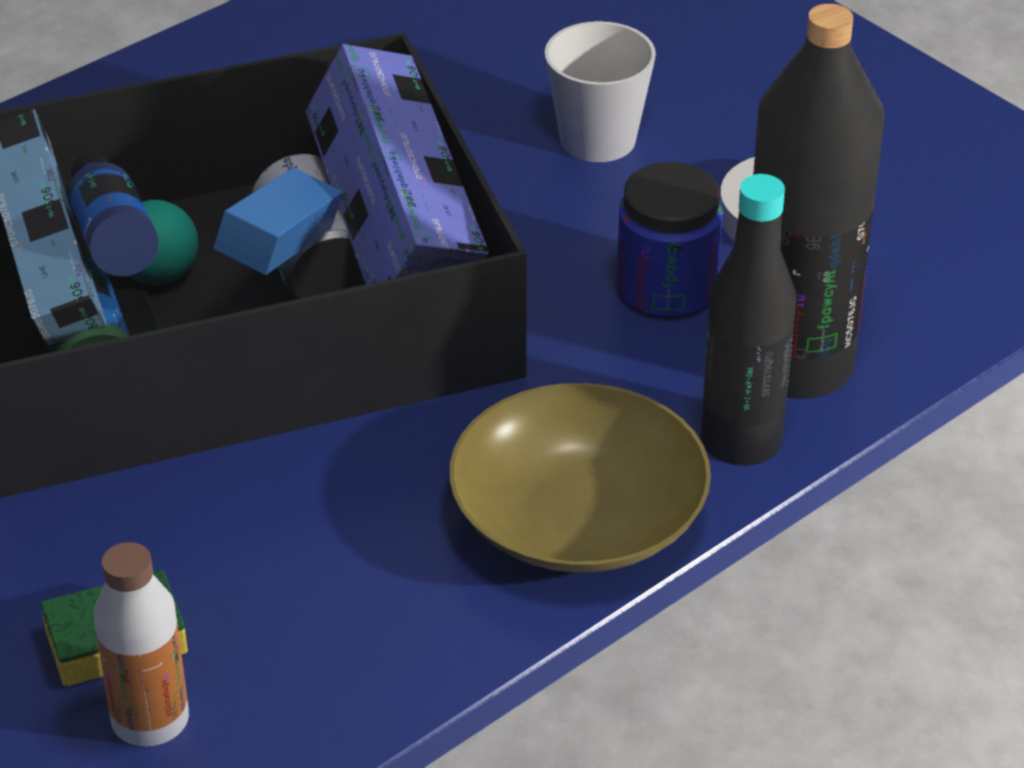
In terms of distance from the camera, does the cup seen at (599, 87) exceed the bottle seen at (823, 193)?

Yes.

Of the surface at (642, 125) and the surface at (148, 345), which lies nearer to the camera?

The surface at (148, 345).

Give an estimate of the distance between the box seen at (391, 167) and the block seen at (278, 220). (in centimeters)

10 cm.

What distance is the box seen at (391, 167) from the camera at in centimeters?

185 cm.

